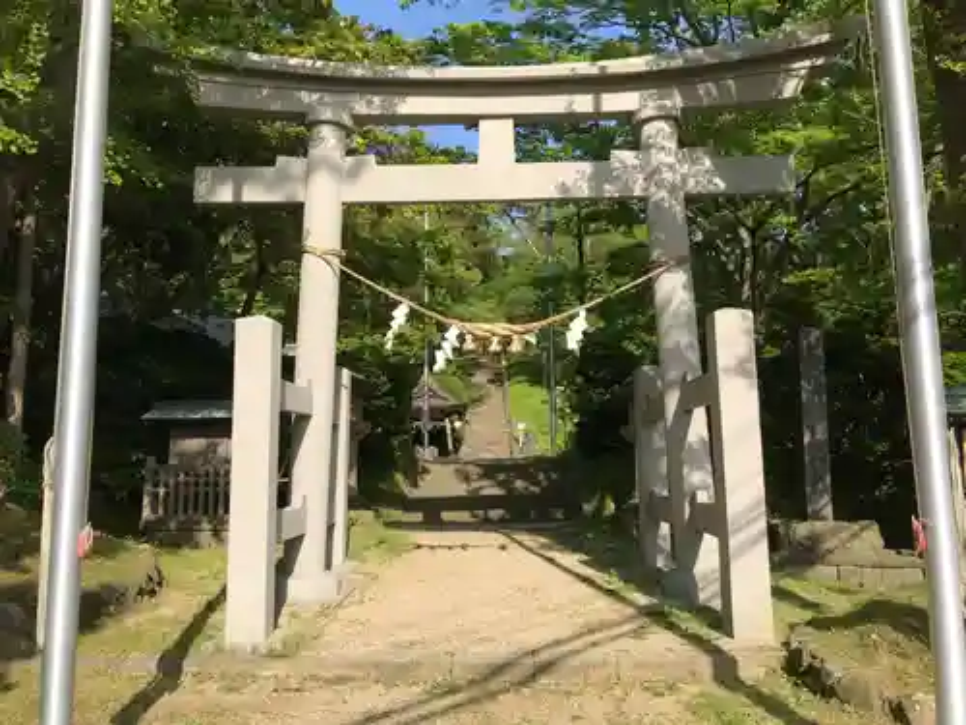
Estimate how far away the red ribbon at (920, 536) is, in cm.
373.5
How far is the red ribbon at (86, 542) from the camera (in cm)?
391.1
